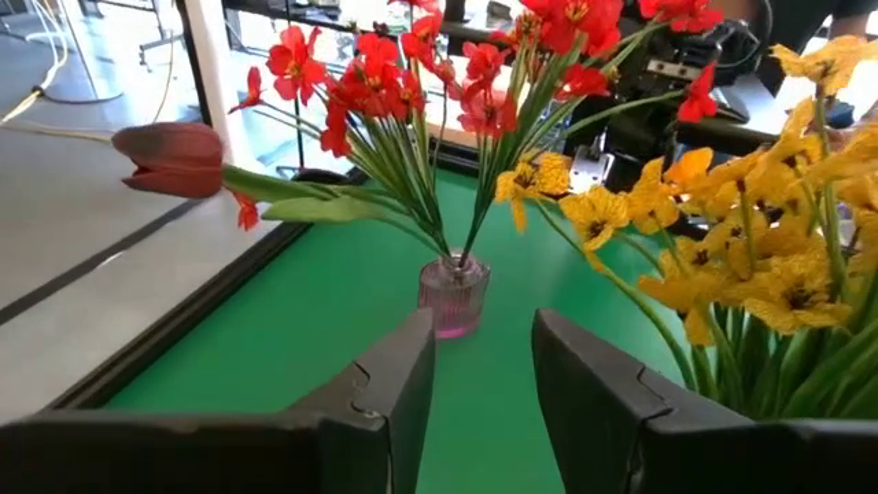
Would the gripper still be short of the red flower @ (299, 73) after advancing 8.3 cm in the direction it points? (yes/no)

Yes

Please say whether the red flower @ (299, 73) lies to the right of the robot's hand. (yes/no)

No

